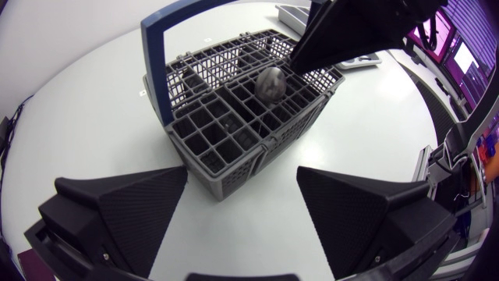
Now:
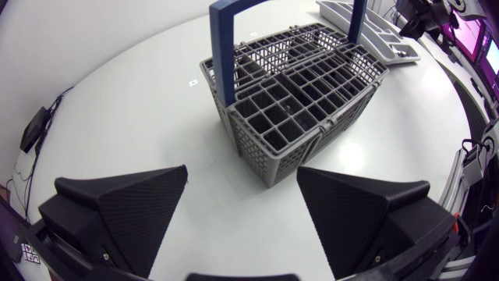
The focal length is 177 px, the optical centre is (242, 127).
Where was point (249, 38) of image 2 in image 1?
[202, 44]
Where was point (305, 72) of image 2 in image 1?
[250, 84]
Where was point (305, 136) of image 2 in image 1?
[245, 156]
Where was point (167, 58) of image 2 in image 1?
[120, 66]
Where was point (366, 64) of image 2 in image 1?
[319, 72]
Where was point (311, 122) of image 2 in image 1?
[254, 139]
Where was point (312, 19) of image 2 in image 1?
[269, 24]
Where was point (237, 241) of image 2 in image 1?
[194, 256]
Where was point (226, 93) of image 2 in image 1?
[162, 112]
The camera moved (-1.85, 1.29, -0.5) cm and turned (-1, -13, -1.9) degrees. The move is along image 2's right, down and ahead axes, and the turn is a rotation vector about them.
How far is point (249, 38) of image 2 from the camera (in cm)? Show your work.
Same point in image 1: (202, 44)
Lens distortion: too large to triangulate
Estimated depth ≈ 43.8 cm
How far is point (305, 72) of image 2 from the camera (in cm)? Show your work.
Same point in image 1: (250, 84)
Lens distortion: too large to triangulate
Estimated depth ≈ 18.0 cm
